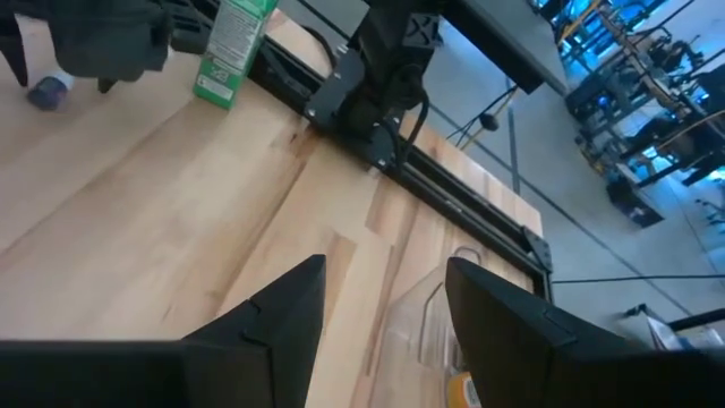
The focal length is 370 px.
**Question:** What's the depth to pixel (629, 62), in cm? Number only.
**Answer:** 400.6

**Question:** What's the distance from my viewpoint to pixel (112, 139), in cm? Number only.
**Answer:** 31.7

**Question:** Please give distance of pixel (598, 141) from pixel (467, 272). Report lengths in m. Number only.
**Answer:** 4.828

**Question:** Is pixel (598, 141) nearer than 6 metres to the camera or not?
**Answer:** Yes.

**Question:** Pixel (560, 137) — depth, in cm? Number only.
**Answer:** 389.2

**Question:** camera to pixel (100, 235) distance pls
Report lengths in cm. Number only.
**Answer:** 27.3

